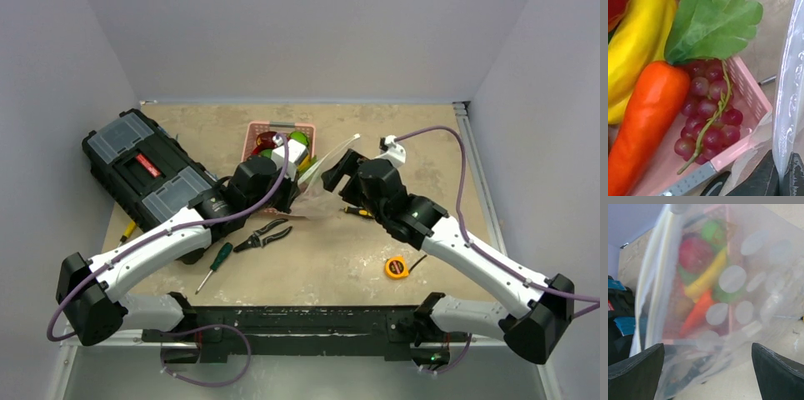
Query: Please compute the straight-line distance between point <756, 8> and the food @ <618, 60>. [centimeters]
Result: 12.6 centimetres
Query: how far away is the zipper @ <801, 43> from the camera in this shot
[centimeters]
Result: 12.1 centimetres
Query: Please tell me the depth of point <631, 85> as seen from the camera. [centimeters]
Result: 33.4 centimetres
Query: Please estimate how far point <677, 188> lies from the zipper @ <801, 43>. [centimeters]
Result: 18.8 centimetres
Query: am i right that point <786, 138> is further from camera than the food @ <618, 60>
Reply YES or NO.
Result: NO
